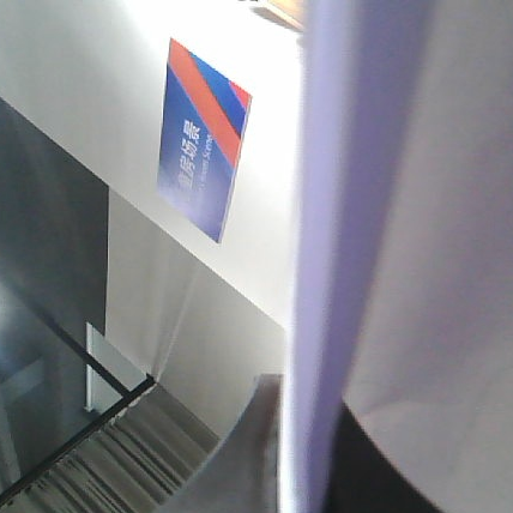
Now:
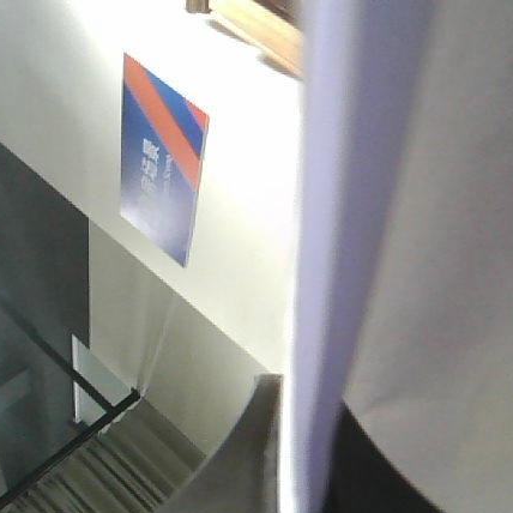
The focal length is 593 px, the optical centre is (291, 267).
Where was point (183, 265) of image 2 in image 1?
[217, 241]
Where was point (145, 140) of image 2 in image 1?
[187, 121]
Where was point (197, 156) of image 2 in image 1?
[237, 135]
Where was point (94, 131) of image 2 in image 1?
[135, 114]
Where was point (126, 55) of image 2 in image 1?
[172, 40]
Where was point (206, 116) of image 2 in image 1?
[249, 97]
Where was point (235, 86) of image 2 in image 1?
[278, 67]
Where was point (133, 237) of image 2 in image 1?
[168, 216]
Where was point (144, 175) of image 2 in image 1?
[183, 155]
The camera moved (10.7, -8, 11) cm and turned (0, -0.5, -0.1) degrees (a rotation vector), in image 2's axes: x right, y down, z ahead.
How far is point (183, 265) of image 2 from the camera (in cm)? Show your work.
Same point in image 1: (217, 241)
Lens distortion: small
With the camera's turn undone = (217, 241) rotated by (0, 0.5, 0.1) degrees = (222, 241)
Shift in x = 222 - 183 = 39 px
Pixels from centre = 222 - 291 = -69 px
Depth = (focal length × move right - pixels from centre × move ahead) / shift = (593 × 10.7 - (-69) × 11) / 39 = (6345.1 - (-759)) / 39 = 7104.1 / 39 = 182.2 cm
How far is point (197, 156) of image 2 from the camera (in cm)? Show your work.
Same point in image 1: (237, 135)
Lens distortion: small
With the camera's turn undone = (237, 135) rotated by (0, 0.5, 0.1) degrees = (242, 135)
Shift in x = 242 - 197 = 45 px
Pixels from centre = 242 - 291 = -49 px
Depth = (focal length × move right - pixels from centre × move ahead) / shift = (593 × 10.7 - (-49) × 11) / 45 = (6345.1 - (-539)) / 45 = 6884.1 / 45 = 153.0 cm
